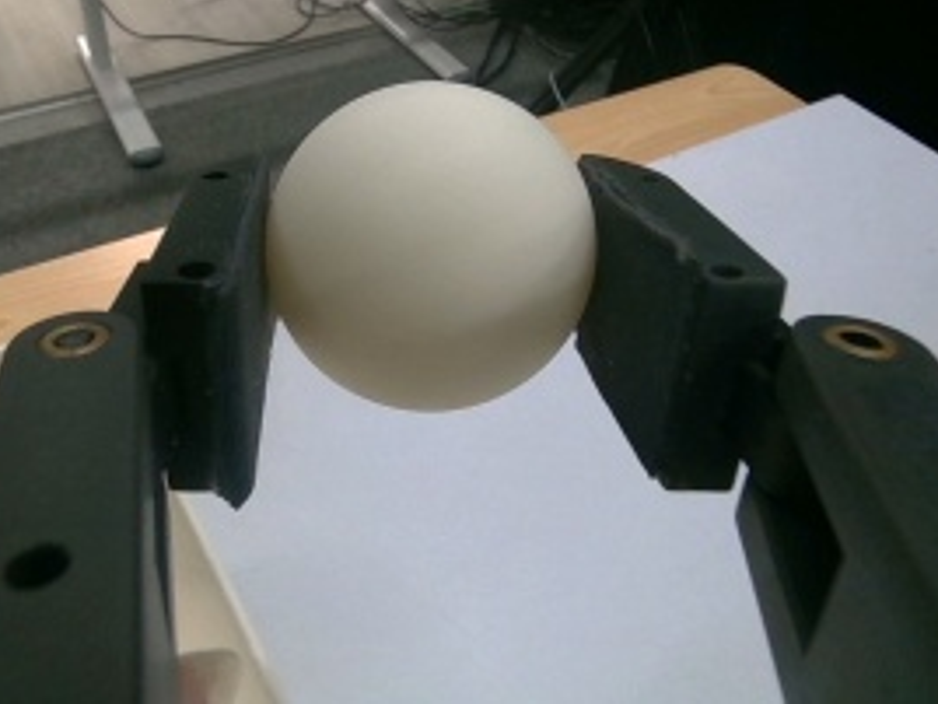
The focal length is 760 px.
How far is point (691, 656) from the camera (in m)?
0.304
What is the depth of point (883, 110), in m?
1.272
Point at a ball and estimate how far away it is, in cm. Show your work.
Pixel: (432, 267)
Endpoints: (410, 409), (451, 86)
Size in pixels = sqrt((451 - 410)^2 + (409 - 86)^2) = 326 px
Actual size ≈ 4.5 cm
Depth = focal length * actual size / size in pixels = 760 * 4.5 / 326 = 10.5 cm
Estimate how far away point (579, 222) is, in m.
0.103
